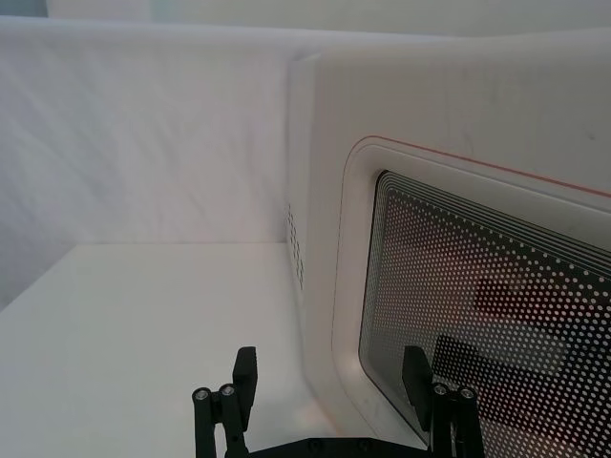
**Question:** Find the depth of the spot at pixel (27, 252). (Unit: inches) Digits only.
**Answer:** 21.5

**Question:** Is it the spot at pixel (508, 98) or the spot at pixel (260, 370) that's closer to the camera?
**Answer:** spot at pixel (508, 98)

**Question:** Is the spot at pixel (226, 396) less than 10in from the camera?
**Answer:** yes

**Question:** Estimate the camera's range to the spot at pixel (144, 227). (Unit: inches) Digits only.
**Answer:** 21.7

